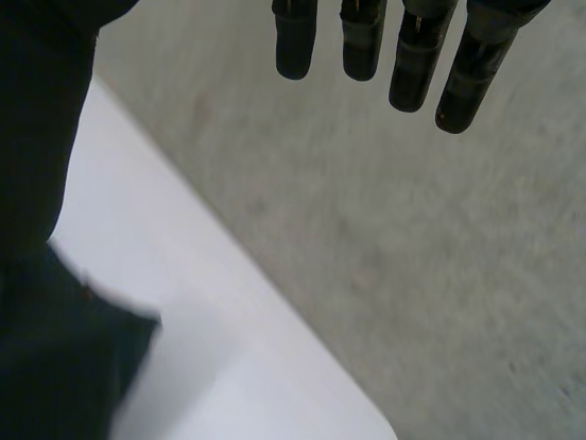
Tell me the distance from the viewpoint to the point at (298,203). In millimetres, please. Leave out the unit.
667

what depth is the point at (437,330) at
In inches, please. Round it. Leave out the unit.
25

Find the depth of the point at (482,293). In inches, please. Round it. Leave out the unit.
24

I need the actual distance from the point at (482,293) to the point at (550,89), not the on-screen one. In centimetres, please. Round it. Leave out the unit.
29

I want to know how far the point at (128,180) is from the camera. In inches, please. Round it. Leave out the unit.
24

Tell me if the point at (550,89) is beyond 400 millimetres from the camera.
Yes.

